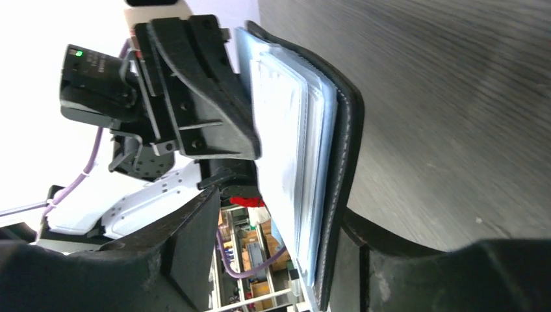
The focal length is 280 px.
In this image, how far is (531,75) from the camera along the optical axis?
0.086 m

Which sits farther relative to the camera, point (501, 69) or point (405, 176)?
point (405, 176)

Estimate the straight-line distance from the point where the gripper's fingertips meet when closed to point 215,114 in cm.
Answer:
7.2

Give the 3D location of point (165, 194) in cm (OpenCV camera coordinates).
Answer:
(-16.8, 5.5, 44.1)

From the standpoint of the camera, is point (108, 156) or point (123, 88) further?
point (108, 156)

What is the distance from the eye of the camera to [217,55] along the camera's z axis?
0.667 ft

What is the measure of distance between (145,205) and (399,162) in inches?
15.53

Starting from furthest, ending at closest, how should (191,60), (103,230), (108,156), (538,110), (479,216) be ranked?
(103,230), (108,156), (191,60), (479,216), (538,110)

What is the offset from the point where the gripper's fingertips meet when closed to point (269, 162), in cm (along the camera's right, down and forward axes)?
(0.2, -1.7, 0.6)

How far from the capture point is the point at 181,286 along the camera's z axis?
0.086 m

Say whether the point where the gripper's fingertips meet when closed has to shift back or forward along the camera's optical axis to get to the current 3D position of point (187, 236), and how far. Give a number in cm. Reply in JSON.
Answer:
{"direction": "back", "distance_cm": 5.8}

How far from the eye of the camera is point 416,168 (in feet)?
0.506

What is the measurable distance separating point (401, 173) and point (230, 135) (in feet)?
0.357

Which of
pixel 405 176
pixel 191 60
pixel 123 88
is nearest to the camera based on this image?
pixel 405 176

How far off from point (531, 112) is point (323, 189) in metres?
0.070

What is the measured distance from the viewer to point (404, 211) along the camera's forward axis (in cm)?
17.7

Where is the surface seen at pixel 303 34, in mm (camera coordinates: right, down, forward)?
(34, -132, 297)

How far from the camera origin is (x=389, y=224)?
20.0cm

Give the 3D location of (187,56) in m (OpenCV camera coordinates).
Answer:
(-0.058, -0.071, 0.193)

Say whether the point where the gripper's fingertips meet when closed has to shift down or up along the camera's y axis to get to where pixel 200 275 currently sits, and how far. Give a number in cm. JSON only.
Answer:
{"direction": "down", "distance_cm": 2.7}

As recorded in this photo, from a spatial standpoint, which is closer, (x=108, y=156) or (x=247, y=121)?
(x=247, y=121)

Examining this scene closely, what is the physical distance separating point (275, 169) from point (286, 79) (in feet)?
0.165

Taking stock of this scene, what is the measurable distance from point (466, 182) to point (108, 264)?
13.4 centimetres

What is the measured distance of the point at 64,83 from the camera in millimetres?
245

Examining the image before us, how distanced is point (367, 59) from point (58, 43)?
0.600 meters

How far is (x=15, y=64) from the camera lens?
53.2cm

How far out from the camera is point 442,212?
5.53 inches
